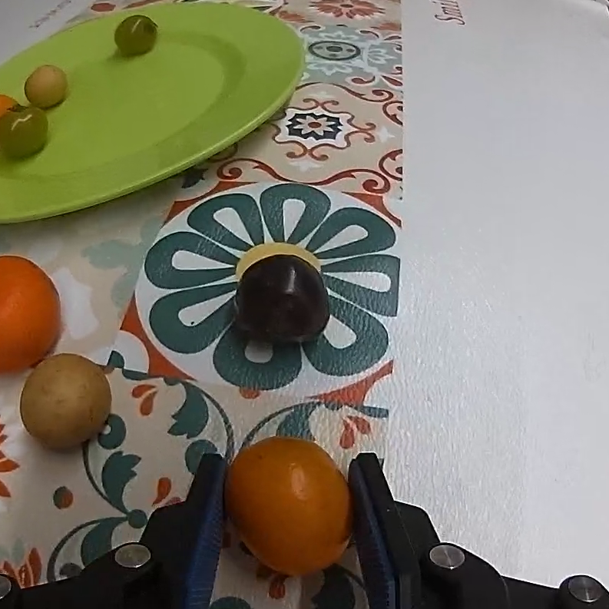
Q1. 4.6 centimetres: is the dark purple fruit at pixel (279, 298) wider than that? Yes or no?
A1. no

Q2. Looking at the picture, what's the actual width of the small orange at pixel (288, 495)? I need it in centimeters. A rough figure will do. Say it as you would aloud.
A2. three centimetres

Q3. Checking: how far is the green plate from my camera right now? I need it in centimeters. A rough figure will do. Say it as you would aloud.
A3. twenty-one centimetres

